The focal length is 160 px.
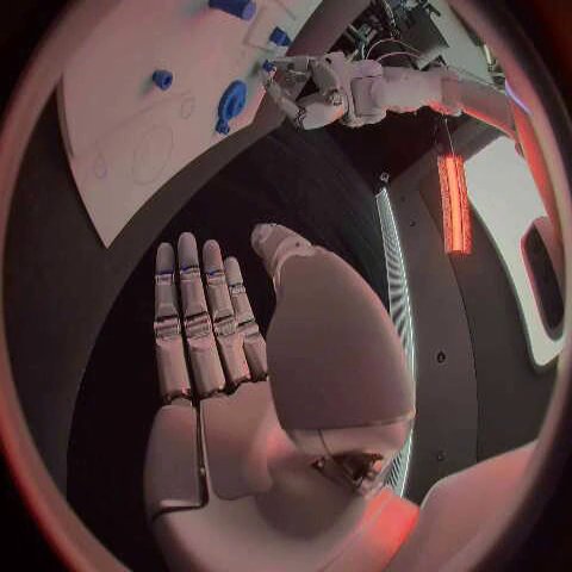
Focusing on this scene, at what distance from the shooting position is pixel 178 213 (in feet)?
0.93

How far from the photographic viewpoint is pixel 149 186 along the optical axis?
15.3 cm

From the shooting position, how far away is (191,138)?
17.7 centimetres

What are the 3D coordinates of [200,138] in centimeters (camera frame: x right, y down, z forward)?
(-13.3, -18.9, 19.9)

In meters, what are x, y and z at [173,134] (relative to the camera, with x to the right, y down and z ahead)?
(-0.135, -0.149, 0.137)

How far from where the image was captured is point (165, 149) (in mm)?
141

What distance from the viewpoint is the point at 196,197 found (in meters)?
0.32

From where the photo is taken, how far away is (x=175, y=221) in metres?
0.28

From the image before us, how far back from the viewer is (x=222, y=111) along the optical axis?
0.18m

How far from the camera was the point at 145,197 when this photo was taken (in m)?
0.16

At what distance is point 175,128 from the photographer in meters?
0.13

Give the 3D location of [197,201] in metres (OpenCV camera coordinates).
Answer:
(-0.196, -0.151, 0.318)
